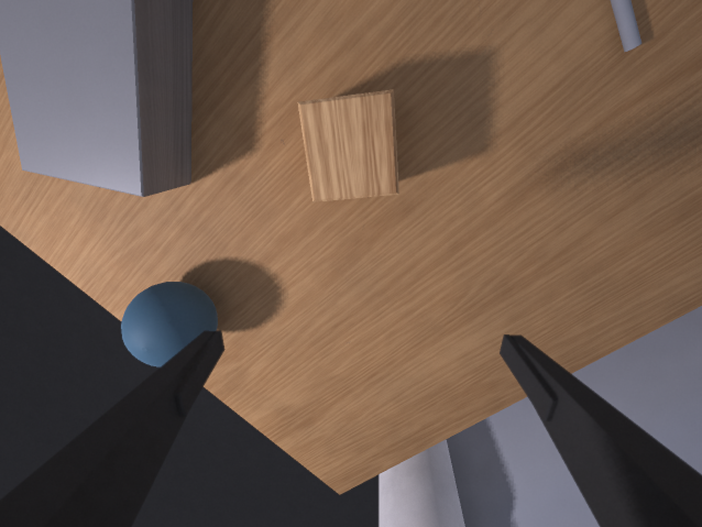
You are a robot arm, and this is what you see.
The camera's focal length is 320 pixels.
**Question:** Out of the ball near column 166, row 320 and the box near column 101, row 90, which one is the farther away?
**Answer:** The ball

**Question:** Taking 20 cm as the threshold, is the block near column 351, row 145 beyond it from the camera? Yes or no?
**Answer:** No

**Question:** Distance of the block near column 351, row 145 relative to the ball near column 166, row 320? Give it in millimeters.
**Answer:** 148 mm

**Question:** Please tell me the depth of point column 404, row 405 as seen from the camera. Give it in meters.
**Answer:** 0.267 m

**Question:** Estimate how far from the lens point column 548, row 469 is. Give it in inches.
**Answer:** 13.9 in

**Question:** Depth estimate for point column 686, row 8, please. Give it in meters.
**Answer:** 0.157 m

